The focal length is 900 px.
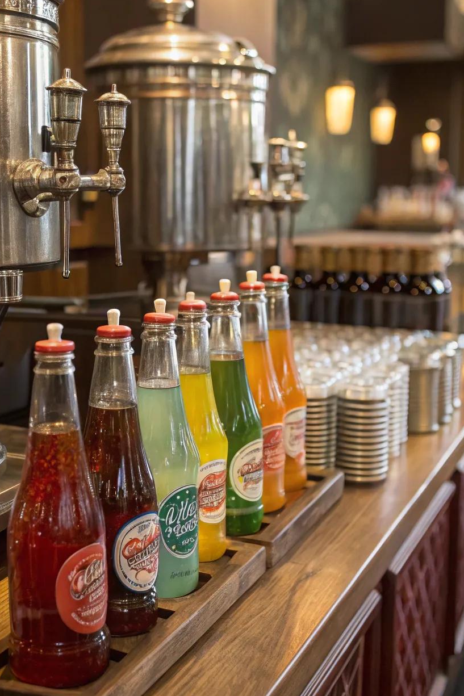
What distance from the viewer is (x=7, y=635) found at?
88cm

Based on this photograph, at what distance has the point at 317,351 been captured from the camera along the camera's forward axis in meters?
1.75

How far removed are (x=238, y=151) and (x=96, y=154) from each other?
5.20 ft

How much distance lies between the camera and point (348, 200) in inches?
294

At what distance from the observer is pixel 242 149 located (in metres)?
1.70

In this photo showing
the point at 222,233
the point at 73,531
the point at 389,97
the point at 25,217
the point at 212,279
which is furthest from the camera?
the point at 389,97

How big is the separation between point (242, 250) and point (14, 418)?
563 millimetres

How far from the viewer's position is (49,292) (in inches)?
116

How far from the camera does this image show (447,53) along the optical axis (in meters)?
6.72

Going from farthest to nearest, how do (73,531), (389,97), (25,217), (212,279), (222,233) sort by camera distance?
(389,97) > (212,279) > (222,233) > (25,217) > (73,531)

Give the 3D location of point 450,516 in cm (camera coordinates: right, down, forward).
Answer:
(47, 36, 196)

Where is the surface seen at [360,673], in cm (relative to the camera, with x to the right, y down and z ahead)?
(18, 45, 126)

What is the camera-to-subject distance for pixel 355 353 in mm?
1776

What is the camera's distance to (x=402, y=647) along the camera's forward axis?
1.53 meters

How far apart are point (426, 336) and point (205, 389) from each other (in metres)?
1.21

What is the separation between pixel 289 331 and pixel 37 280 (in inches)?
70.3

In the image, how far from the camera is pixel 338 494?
1360 mm

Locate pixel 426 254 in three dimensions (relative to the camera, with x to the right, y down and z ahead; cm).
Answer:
(55, -26, 254)

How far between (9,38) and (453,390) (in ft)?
4.45

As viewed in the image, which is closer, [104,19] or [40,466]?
[40,466]

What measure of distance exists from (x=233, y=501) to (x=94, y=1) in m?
2.50

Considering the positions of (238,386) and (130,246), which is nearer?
(238,386)

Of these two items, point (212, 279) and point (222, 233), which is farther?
point (212, 279)
